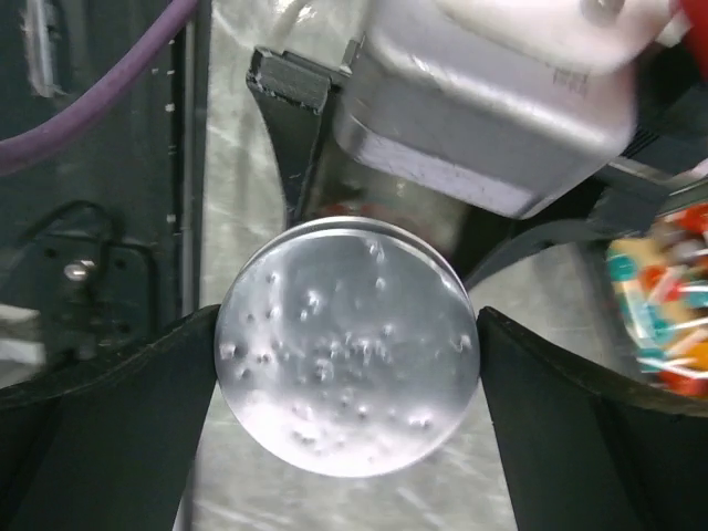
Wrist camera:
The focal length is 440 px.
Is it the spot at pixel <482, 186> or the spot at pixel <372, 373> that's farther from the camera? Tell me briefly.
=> The spot at pixel <372, 373> is deeper.
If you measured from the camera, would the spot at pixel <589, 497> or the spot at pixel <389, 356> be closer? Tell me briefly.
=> That's the spot at pixel <589, 497>.
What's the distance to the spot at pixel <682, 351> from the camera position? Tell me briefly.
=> I'd say 23.0 centimeters.
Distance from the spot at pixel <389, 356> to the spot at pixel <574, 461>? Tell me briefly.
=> Estimated: 6.1 centimeters.
